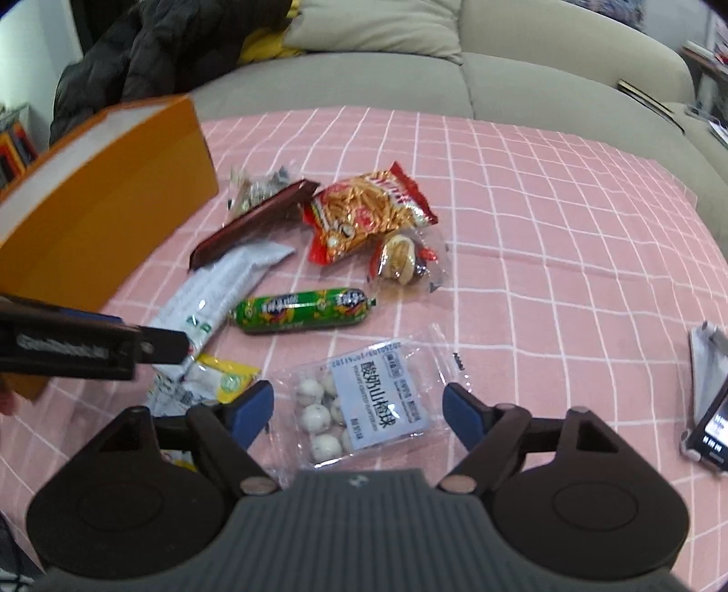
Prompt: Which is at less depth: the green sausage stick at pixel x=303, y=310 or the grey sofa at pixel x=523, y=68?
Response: The closer one is the green sausage stick.

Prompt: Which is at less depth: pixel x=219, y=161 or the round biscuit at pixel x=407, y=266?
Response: The closer one is the round biscuit at pixel x=407, y=266.

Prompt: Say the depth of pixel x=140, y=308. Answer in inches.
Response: Its depth is about 9.2 in.

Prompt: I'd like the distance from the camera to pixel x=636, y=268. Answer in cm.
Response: I'd say 23.0 cm.

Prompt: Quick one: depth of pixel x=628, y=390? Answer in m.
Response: Pixel x=628, y=390 sits about 0.170 m away.

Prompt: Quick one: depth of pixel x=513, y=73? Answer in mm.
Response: Its depth is about 583 mm.

